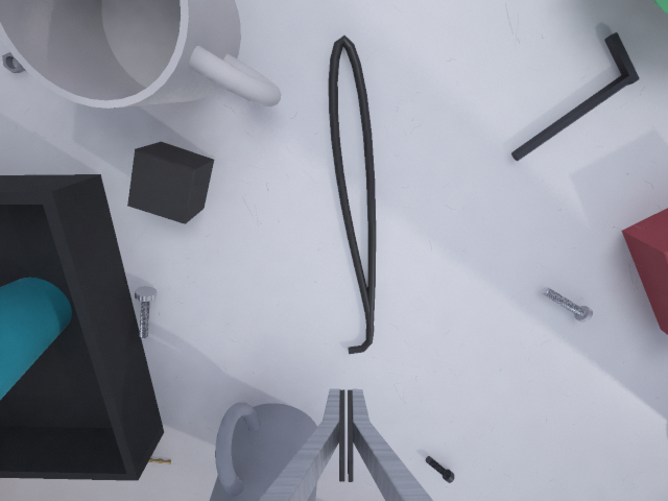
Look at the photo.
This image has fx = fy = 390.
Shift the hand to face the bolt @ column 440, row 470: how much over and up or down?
0.083 meters right, 0.185 meters down
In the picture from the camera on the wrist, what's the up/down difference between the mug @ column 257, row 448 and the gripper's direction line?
0.123 meters down
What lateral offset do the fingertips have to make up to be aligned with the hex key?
0.137 meters right
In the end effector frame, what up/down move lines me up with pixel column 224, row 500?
0.128 meters down
